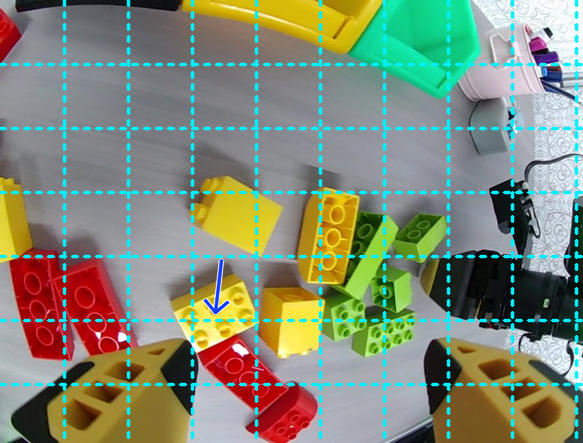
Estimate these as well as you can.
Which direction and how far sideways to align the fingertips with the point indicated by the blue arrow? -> left: 5.3cm
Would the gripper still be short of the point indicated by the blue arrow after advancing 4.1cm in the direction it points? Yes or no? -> yes
